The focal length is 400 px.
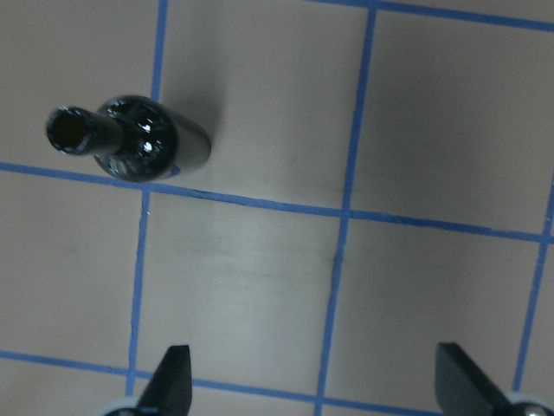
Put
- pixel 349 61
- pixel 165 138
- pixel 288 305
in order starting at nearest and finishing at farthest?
pixel 165 138, pixel 349 61, pixel 288 305

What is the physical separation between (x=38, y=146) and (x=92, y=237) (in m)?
0.13

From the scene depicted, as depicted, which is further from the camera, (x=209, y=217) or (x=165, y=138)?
(x=209, y=217)

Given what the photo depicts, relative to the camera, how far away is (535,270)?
483 mm

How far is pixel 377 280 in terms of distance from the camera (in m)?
0.49

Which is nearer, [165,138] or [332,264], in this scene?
[165,138]

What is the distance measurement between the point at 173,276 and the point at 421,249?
30.5 centimetres

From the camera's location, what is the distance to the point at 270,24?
46.0cm

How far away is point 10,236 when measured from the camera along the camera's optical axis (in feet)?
1.62

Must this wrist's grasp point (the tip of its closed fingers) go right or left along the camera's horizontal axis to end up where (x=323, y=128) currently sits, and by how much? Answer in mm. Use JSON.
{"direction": "right", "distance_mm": 38}

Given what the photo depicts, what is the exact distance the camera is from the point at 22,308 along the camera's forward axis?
19.83 inches

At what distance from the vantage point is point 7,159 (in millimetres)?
485

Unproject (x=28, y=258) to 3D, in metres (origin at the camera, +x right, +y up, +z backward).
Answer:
(-0.313, -0.064, -0.497)

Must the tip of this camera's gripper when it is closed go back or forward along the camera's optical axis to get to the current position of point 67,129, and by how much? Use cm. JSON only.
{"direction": "forward", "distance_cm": 7.1}

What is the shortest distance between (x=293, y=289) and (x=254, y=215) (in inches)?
4.02

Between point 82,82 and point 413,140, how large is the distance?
396mm

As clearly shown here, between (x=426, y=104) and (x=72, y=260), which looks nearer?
(x=426, y=104)

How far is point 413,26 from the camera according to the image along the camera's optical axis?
1.498 feet

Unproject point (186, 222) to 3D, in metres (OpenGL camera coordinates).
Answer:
(-0.115, -0.018, -0.487)

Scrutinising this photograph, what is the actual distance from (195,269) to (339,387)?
0.23 m

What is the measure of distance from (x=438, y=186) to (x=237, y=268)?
26.0 centimetres

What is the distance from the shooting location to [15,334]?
50.8 centimetres

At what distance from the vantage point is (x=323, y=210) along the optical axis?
1.580 ft

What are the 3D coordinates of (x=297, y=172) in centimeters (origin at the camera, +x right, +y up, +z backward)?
(2.0, 4.2, -47.8)

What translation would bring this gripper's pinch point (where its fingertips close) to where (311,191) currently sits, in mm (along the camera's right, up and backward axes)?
(24, 78, -319)

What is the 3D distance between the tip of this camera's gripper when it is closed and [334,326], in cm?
35.2

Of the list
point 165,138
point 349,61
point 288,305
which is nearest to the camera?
point 165,138
